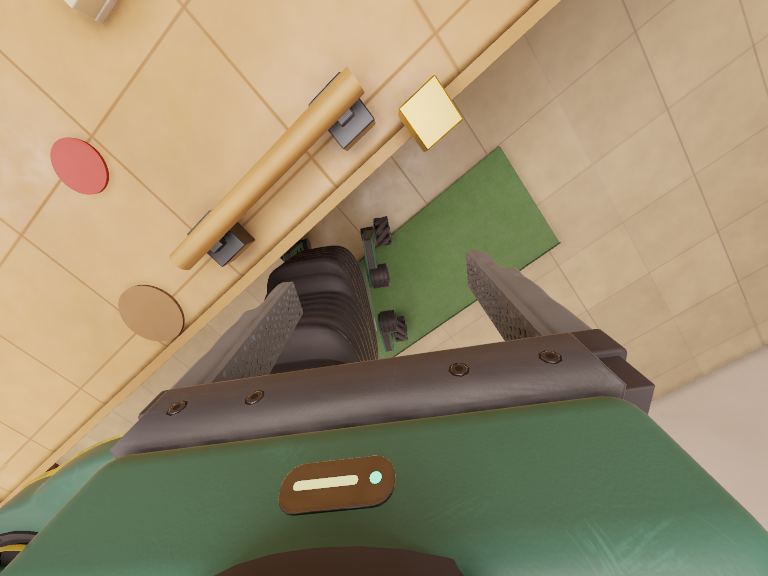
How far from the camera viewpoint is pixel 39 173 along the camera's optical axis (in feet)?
1.266

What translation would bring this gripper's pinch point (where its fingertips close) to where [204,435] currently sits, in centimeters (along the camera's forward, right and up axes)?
(-12.3, -3.7, -3.5)

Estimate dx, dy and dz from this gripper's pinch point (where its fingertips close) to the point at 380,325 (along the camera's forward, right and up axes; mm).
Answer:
(924, -12, -148)

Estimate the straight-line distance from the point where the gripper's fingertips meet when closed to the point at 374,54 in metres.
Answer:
0.307

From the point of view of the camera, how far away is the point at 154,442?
6.3 centimetres

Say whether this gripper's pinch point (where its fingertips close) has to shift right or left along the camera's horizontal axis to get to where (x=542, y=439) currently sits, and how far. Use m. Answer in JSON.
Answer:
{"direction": "right", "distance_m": 0.028}

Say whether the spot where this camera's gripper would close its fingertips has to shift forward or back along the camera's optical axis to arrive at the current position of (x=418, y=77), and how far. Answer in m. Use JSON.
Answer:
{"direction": "forward", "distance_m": 0.155}

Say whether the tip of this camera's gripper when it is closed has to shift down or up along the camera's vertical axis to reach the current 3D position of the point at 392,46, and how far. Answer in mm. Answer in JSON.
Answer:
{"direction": "up", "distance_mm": 276}

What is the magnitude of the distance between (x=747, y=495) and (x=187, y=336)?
2.051 m

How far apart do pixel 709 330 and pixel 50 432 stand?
2437 millimetres

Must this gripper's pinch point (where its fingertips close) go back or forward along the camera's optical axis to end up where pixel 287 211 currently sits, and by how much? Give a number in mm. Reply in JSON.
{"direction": "forward", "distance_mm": 215}

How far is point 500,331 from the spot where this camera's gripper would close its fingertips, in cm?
8.1

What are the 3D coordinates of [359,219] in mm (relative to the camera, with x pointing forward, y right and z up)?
(1240, -106, 297)

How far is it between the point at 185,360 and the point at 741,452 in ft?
8.687

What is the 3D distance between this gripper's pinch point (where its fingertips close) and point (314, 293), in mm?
563

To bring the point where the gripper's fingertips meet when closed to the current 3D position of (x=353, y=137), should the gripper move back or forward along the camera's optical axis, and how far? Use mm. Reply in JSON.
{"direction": "forward", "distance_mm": 149}

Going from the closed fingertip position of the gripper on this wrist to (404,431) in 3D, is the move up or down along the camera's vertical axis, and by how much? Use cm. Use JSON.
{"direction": "down", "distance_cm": 3.0}

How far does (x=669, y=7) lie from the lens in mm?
966

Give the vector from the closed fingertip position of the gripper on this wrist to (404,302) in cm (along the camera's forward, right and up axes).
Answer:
(117.9, 10.0, -7.2)

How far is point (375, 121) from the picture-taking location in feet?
1.176
